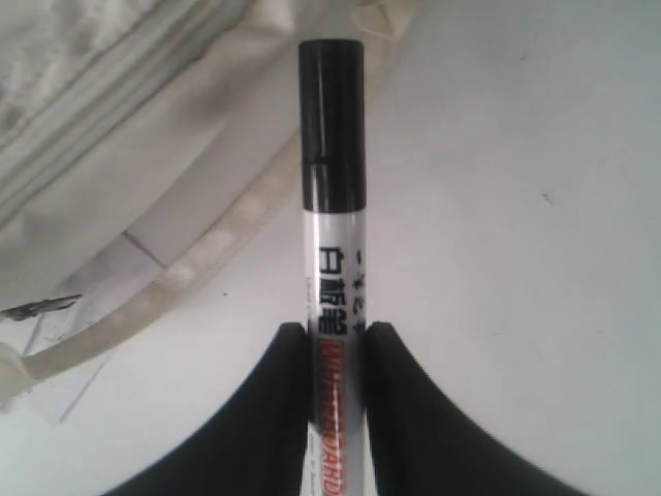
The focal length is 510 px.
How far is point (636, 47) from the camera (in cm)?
22.9
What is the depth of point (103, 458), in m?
0.279
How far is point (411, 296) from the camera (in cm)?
24.6
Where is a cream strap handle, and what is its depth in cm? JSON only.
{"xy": [264, 195], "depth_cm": 25.8}
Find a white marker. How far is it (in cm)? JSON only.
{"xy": [328, 62], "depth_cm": 9.6}
